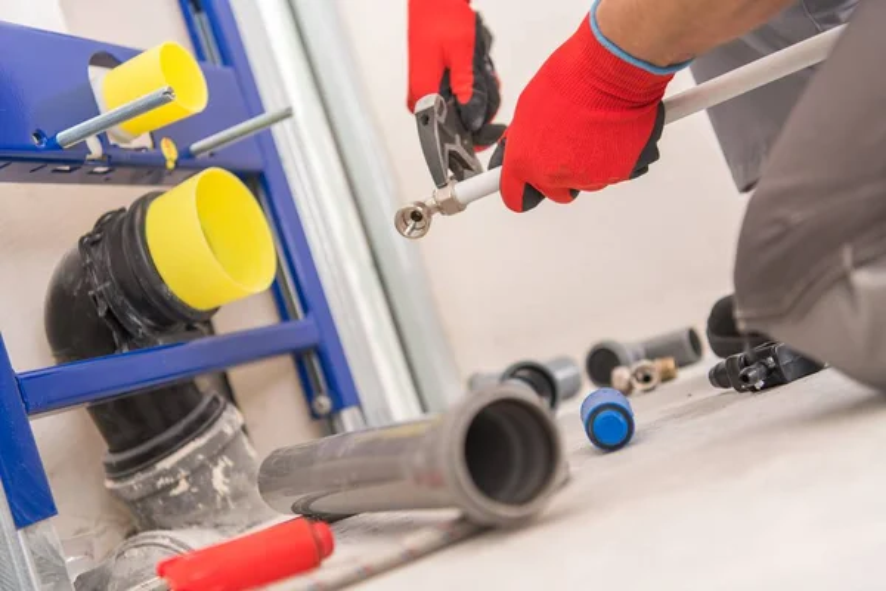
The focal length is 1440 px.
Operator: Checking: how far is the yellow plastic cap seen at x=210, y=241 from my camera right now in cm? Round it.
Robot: ~122 cm
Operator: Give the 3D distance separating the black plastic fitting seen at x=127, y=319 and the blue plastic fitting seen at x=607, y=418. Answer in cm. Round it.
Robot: ~42 cm
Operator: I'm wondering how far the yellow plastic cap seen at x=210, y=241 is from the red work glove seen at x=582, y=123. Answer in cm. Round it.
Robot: ~39 cm
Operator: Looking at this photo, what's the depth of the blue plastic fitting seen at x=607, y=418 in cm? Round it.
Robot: ~95 cm
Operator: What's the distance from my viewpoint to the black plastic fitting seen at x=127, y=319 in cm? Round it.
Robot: ~115 cm
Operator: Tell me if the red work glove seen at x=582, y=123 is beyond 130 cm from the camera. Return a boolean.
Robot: false
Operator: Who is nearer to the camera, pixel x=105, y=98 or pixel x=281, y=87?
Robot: pixel x=105, y=98
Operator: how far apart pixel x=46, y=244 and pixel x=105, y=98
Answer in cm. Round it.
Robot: ~15 cm
